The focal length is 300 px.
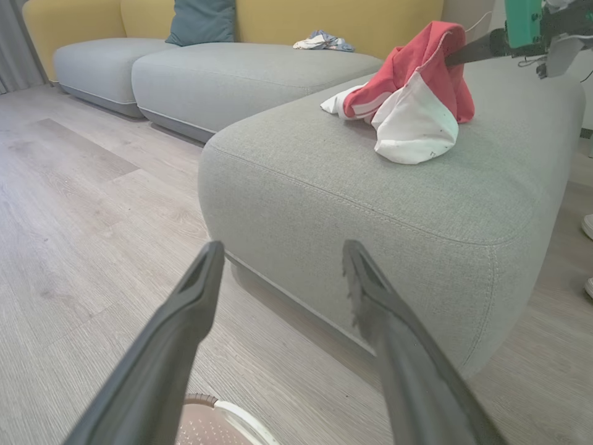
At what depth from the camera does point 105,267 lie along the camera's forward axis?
76.4 centimetres

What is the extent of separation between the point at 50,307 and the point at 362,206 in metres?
0.733

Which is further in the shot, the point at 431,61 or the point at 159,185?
the point at 159,185

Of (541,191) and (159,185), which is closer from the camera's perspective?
(541,191)

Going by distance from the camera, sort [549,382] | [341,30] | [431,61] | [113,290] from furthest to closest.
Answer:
[341,30] → [113,290] → [549,382] → [431,61]

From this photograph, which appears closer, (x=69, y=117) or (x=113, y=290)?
(x=113, y=290)

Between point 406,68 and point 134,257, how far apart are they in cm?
76.0

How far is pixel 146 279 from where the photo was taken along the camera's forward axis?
72.7cm

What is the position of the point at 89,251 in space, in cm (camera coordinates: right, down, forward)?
(-56.8, 7.9, 81.2)

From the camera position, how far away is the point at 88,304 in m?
0.671

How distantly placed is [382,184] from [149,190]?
3.058 ft

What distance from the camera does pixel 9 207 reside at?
39.17 inches

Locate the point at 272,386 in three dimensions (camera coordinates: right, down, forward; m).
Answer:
(-0.043, 0.284, 0.528)

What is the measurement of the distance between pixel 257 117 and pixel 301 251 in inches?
11.33

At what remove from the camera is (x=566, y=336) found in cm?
59.0

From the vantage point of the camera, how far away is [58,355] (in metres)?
0.576

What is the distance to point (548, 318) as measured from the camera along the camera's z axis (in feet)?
2.045

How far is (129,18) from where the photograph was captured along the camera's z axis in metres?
2.153

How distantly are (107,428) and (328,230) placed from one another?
1.169 ft

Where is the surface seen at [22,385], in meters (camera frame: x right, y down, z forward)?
(-0.499, 0.299, 0.526)

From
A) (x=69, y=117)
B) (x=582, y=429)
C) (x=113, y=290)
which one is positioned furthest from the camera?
(x=69, y=117)

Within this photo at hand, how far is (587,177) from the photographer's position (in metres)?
1.067

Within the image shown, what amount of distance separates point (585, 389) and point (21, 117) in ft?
9.211
